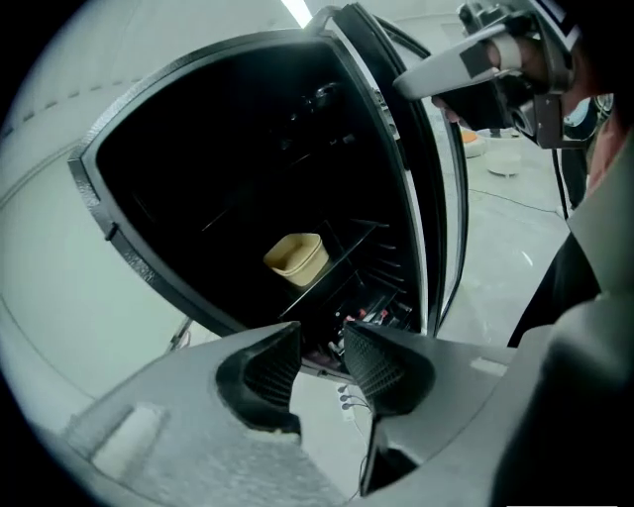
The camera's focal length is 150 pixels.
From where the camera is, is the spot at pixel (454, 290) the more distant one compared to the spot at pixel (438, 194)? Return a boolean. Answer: true
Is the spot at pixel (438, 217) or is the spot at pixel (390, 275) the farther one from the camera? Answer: spot at pixel (390, 275)
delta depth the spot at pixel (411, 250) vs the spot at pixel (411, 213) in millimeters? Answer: 59
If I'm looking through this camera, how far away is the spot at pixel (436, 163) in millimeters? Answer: 171
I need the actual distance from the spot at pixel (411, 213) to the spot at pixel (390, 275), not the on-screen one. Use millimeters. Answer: 270
